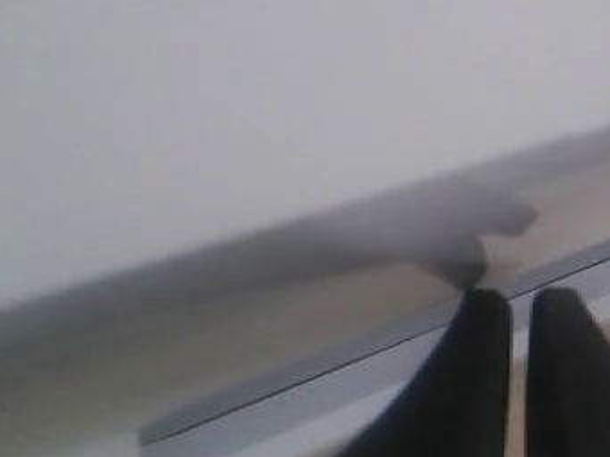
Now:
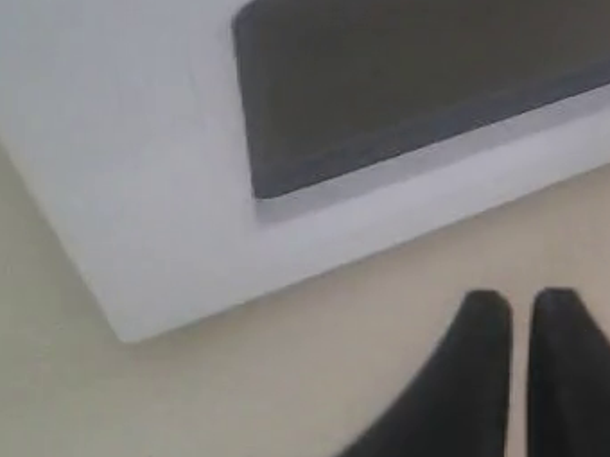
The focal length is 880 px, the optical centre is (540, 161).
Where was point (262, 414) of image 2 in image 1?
out of view
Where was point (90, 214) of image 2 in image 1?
out of view
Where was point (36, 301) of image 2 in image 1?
out of view
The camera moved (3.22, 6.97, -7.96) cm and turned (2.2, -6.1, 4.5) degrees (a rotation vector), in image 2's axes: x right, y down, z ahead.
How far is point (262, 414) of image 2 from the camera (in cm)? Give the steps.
Match in image 1: out of view, so can't triangulate
Estimated depth ≈ 34.8 cm
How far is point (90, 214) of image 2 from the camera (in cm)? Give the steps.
Match in image 1: out of view, so can't triangulate
Estimated depth ≈ 24.3 cm
